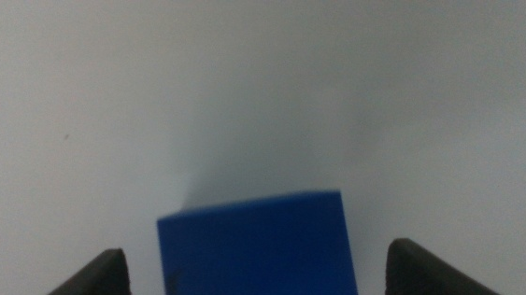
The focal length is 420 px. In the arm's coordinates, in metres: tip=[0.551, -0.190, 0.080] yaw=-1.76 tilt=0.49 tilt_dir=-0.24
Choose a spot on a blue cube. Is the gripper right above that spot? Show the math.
Blue cube: pixel (262, 263)
Where the gripper would land: (264, 270)
Offset right in the image ≈ -0.001 m
Offset up in the image ≈ 0.002 m
Image right, in the arm's axes = (cos(yaw), sin(yaw)) = (cos(-1.76), sin(-1.76)) = (-0.188, -0.982)
Image up, in the arm's axes = (-sin(yaw), cos(yaw)) = (0.982, -0.188)
Move = offset right · image right + offset up · image up = -0.001 · (-0.188, -0.982) + 0.002 · (0.982, -0.188) = (0.002, 0.001) m
New position = tip + move = (0.551, -0.190) + (0.002, 0.001) = (0.553, -0.189) m
Distance to move = √(0.002² + 0.001²) = 0.002 m
Lined up (within 0.02 m)? 0.002 < 0.02, so yes
